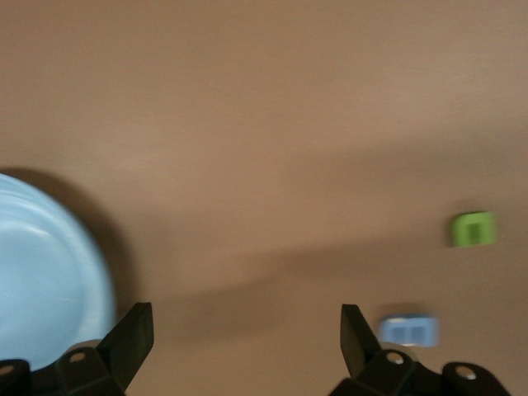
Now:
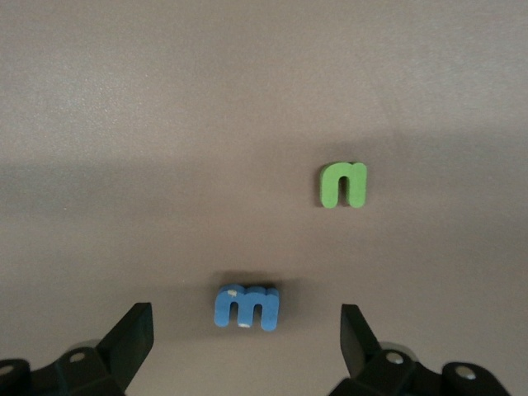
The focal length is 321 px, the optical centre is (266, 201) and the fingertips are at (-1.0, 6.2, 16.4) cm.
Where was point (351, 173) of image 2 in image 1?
[478, 220]
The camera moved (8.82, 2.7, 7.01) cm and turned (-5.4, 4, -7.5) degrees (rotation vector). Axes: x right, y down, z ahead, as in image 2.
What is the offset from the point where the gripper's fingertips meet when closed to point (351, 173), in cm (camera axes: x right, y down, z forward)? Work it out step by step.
Match in image 1: (478, 220)
Lens distortion: small
Corrected for the turn = (478, 220) rotated by (5.4, -4, 7.5) degrees = (444, 214)
Disparity in x = 444 - 351 = 93 px
Pixels from centre = 444 - 266 = 178 px
Depth = (focal length * move right - pixels from centre * move ahead) / disparity = (321 * 8.82 - 178 * 7.01) / 93 = (2831.22 - 1247.78) / 93 = 1583.44 / 93 = 17.0 cm
Right of the camera = (x - centre x) * depth / focal length = (351 - 266) * 17.0 / 321 = 4.5 cm
Down from the camera = (y - centre y) * depth / focal length = (173 - 201) * 17.0 / 321 = -1.5 cm
Offset = (right, down, depth) - fingertips = (4.5, -1.5, 17.0) - (-1.0, 6.2, 16.4) = (5.5, -7.7, 0.6) cm
Is that point where the fingertips would close? no
